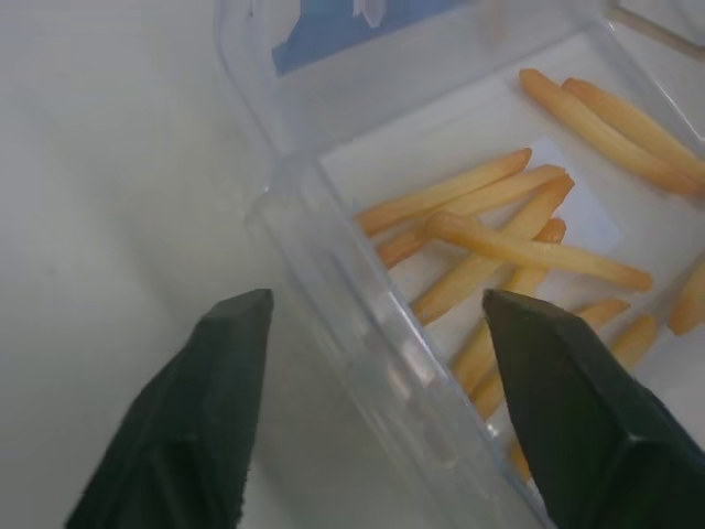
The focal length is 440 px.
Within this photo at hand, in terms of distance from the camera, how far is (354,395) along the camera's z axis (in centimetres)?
11.8

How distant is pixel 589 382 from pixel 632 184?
127 mm

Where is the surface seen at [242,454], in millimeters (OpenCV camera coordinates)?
(-19, 33, 74)

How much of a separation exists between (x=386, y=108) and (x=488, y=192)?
4.4 centimetres

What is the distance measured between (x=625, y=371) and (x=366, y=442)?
6.9cm

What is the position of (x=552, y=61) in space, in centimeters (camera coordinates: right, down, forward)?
(7.8, -8.0, 16.7)

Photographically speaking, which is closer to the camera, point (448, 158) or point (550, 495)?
point (550, 495)

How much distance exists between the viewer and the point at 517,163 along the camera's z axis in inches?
5.71

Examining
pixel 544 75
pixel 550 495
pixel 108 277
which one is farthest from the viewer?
pixel 544 75

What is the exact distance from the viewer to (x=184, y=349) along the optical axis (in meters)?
0.071

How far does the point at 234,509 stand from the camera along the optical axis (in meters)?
0.070

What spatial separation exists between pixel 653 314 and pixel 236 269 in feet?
0.451

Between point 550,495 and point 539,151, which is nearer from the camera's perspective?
point 550,495

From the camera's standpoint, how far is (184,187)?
125 millimetres

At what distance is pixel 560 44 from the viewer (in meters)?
0.170

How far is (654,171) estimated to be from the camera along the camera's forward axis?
0.158 m

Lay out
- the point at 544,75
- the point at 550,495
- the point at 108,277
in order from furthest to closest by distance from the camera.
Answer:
the point at 544,75, the point at 108,277, the point at 550,495

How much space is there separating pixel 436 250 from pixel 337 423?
5.9 cm

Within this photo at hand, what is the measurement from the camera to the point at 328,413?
0.114 meters

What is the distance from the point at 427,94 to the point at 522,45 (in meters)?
0.049

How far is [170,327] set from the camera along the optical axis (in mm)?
116

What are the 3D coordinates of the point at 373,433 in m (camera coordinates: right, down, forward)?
(0.006, 0.045, 0.116)

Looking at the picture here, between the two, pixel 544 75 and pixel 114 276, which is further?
pixel 544 75
